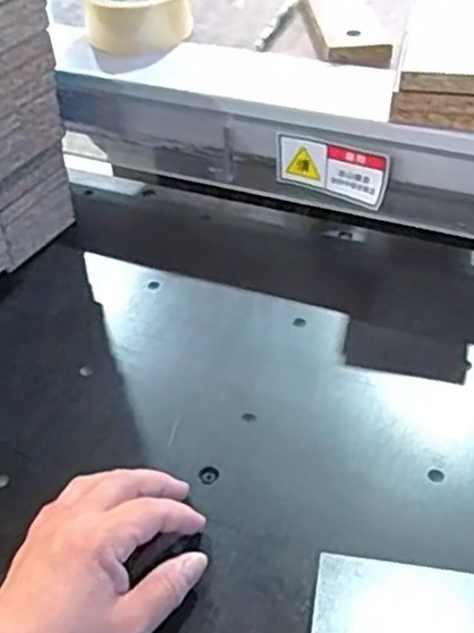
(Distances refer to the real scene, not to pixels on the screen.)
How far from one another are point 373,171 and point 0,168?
0.31 meters

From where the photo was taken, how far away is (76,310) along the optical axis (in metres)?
0.63

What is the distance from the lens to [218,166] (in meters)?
0.70

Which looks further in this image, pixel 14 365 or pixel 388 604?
pixel 14 365

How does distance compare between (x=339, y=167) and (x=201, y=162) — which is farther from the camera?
(x=201, y=162)

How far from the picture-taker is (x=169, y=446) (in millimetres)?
513

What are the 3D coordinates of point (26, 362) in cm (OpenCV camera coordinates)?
(-16.3, 3.5, 58.2)

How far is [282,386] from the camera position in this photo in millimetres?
544

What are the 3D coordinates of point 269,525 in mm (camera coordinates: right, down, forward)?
(20, 128, 462)

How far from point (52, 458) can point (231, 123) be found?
33.5 cm

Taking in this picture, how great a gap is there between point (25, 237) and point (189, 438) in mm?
271

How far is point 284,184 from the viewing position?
678 mm

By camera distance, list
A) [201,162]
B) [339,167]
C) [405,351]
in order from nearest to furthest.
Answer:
[405,351] < [339,167] < [201,162]

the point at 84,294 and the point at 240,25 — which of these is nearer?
the point at 84,294

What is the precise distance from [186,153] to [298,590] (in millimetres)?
423

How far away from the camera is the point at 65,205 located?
70.9cm

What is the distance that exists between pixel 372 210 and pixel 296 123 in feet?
0.33

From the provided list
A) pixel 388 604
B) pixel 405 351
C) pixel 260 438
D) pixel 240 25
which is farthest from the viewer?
pixel 240 25

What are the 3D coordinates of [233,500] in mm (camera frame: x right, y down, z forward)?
(-2, 117, 477)

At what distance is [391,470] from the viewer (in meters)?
0.49

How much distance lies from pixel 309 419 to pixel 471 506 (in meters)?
0.12

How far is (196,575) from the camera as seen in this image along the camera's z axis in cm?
42.0

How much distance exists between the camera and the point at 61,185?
69.0cm
